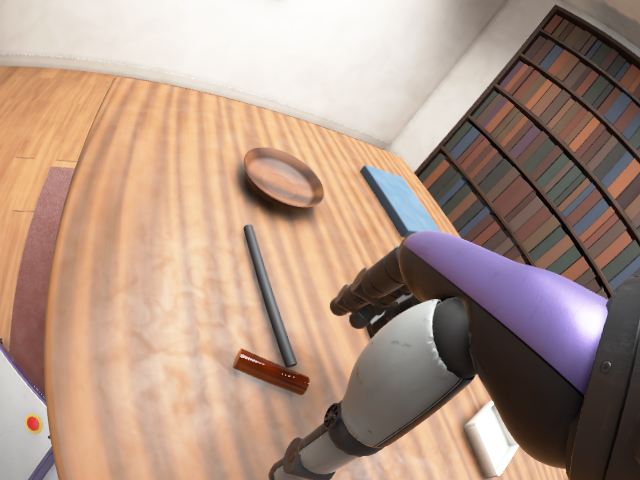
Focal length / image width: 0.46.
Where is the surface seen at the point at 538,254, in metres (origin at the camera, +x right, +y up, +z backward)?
(1.679, -0.111, -1.840)

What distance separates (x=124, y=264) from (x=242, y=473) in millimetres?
284

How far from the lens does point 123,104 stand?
50.4 centimetres

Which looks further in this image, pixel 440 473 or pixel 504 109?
pixel 504 109

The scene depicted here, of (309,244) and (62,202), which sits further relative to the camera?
(62,202)

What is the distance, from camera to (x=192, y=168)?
0.499 metres

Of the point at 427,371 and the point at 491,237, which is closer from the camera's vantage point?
the point at 427,371

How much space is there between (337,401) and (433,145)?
3.385 m

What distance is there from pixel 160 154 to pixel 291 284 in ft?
1.110

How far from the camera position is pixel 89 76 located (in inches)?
61.61

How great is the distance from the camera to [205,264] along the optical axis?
390mm

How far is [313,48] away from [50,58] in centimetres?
231.4

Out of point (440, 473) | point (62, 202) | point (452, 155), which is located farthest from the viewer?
point (452, 155)

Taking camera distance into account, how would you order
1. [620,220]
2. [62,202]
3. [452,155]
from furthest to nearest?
1. [452,155]
2. [620,220]
3. [62,202]

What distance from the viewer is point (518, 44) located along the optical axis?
2203 mm

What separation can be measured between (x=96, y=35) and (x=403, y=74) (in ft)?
9.862

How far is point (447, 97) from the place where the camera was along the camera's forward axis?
3.001 metres

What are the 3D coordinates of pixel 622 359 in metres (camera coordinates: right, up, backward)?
(0.079, -0.031, -0.043)

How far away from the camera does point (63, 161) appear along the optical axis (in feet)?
3.515

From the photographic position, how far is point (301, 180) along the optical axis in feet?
2.101

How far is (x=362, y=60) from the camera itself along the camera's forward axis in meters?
2.551

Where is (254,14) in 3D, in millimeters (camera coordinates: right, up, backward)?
(-528, 1817, -1859)

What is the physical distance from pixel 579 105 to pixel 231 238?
8.570 ft
